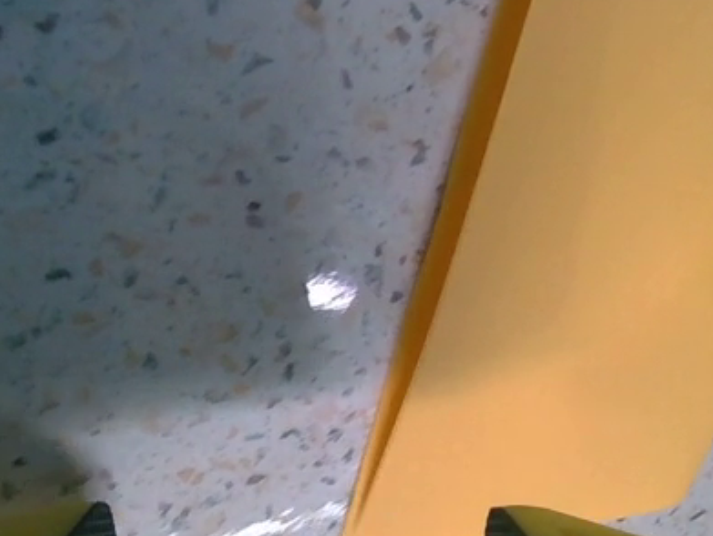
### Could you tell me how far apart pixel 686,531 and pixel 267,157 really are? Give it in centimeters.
About 16.5 cm.

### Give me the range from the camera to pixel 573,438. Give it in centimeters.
Somewhere near 14.5 cm.

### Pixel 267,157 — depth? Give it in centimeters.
8.5 cm, roughly.

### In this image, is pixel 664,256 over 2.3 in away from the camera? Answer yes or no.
yes

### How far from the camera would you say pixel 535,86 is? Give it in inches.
About 4.0 in from the camera.

